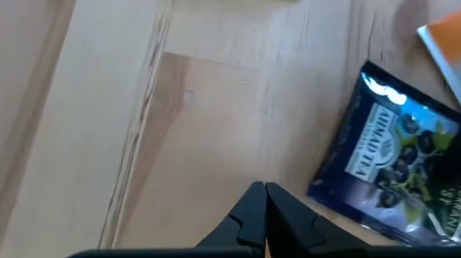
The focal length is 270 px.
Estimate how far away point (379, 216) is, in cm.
10.2
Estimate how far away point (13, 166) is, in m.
0.106
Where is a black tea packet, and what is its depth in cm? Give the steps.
Position in the image: (398, 129)
Opposite edges: (384, 234), (442, 104)
Size in the image = √((442 − 384)² + (234 − 104)²) = 142 px
True size ≈ 5.9 cm
Depth = focal length × true size ÷ size in the image = 270 × 5.9 ÷ 142 = 11.2 cm
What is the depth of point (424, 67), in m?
0.118
